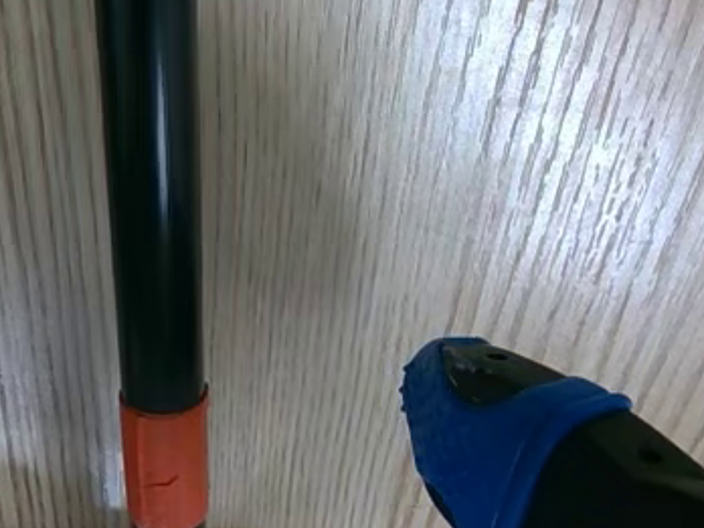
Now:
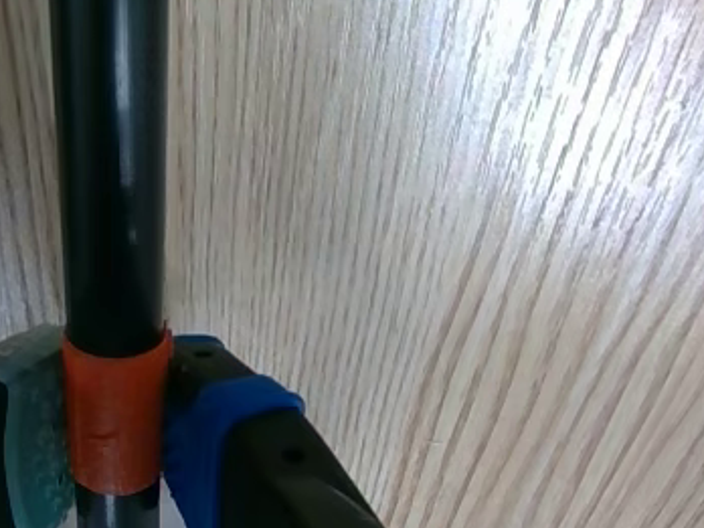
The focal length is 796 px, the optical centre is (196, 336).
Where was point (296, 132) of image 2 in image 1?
[286, 243]
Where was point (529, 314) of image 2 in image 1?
hidden
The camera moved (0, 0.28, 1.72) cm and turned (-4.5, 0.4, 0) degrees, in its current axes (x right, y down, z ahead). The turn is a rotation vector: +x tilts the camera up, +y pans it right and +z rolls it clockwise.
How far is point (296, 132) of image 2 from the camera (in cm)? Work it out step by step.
Match in image 1: (286, 243)
Lens distortion: small
Corrected for the turn = (286, 243) rotated by (4.5, -0.4, 0) degrees = (281, 179)
Parallax in y = 179 - 132 = 47 px
Pixels from centre = 179 - 336 = -157 px
Depth = (focal length × move down - pixels from centre × move ahead) / parallax = (796 × 0.28 - (-157) × 1.72) / 47 = (222.88 - (-270.04)) / 47 = 492.92 / 47 = 10.5 cm
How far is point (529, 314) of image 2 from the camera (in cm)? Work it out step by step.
Match in image 1: hidden, so can't triangulate
Depth by eye ≈ 12.7 cm
